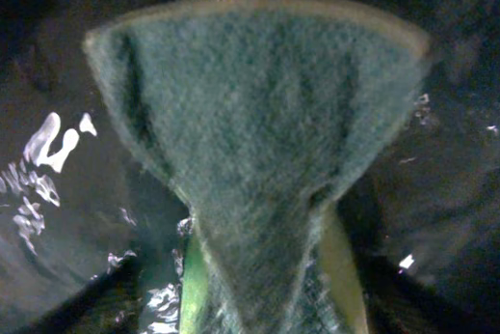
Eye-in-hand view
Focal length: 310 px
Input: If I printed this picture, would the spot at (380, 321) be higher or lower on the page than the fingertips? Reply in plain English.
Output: The spot at (380, 321) is lower in the picture.
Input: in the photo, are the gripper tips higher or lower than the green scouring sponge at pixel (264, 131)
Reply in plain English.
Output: The gripper tips are lower in the photo.
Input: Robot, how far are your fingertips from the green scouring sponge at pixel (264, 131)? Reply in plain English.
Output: The gap between the jaw tips and the green scouring sponge at pixel (264, 131) is about 0.049 m.
